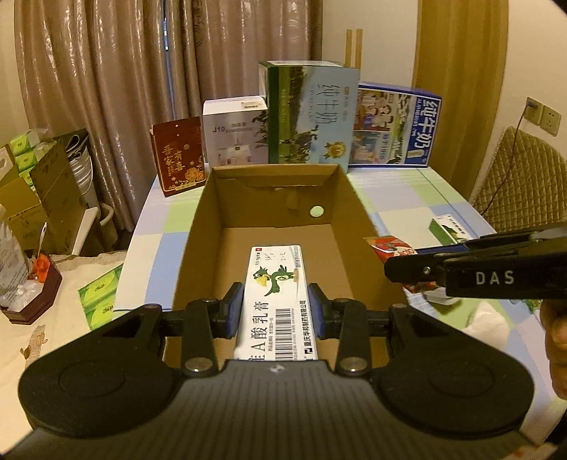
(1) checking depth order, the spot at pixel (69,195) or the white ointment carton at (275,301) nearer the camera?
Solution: The white ointment carton at (275,301).
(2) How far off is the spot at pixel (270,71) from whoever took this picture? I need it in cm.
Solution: 45 centimetres.
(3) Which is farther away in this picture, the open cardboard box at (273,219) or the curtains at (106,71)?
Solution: The curtains.
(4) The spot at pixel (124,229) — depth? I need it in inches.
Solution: 63 inches.
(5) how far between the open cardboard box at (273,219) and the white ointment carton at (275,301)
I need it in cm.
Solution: 35 centimetres.
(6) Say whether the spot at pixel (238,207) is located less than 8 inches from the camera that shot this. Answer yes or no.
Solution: No.
